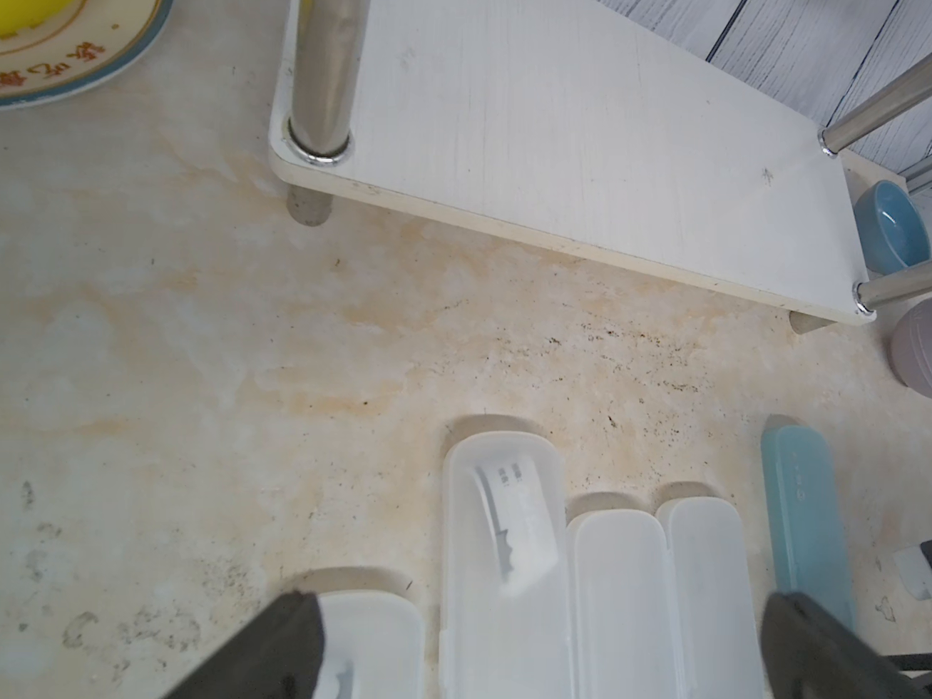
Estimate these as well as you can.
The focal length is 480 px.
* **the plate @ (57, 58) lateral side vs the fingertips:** Left
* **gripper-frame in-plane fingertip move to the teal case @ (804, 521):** 237 mm to the right and 232 mm down
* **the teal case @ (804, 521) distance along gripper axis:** 239 mm
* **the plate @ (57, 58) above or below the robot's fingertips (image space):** Above
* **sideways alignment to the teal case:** 237 mm to the right
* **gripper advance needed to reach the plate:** 201 mm
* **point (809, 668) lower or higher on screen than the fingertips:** Lower
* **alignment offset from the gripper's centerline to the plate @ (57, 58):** 227 mm to the left and 96 mm up
